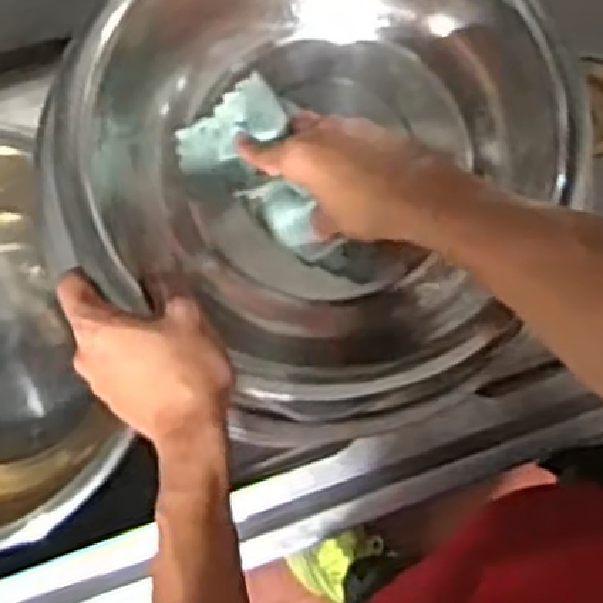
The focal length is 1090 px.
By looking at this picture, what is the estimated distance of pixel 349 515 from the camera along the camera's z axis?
2.877 feet

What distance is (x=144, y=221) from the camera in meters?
0.739

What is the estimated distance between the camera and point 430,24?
2.356ft

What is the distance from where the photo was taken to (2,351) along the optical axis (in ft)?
3.620

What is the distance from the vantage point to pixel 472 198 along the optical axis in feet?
1.928

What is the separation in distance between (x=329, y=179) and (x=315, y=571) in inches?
39.87

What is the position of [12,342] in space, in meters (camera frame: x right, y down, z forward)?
(-0.289, 0.039, 1.114)

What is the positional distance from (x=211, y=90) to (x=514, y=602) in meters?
0.428

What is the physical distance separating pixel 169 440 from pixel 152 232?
169 mm

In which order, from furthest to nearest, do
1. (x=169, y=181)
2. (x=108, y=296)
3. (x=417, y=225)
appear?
1. (x=169, y=181)
2. (x=108, y=296)
3. (x=417, y=225)

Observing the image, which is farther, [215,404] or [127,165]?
[127,165]

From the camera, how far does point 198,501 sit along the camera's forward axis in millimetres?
604

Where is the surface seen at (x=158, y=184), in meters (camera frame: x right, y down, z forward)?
(-0.098, -0.081, 0.750)

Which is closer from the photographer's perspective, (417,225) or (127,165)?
(417,225)

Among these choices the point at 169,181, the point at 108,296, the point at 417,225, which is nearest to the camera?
the point at 417,225

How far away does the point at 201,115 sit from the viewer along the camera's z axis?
30.33 inches

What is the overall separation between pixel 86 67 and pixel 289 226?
0.570ft

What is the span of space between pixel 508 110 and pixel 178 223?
24.0 cm

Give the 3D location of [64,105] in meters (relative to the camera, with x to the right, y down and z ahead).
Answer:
(-0.150, -0.124, 0.689)

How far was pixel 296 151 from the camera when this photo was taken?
2.275 feet

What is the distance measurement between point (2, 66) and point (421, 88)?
0.620 metres

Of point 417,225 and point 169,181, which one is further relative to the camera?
point 169,181

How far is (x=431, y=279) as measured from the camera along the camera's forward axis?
2.515ft
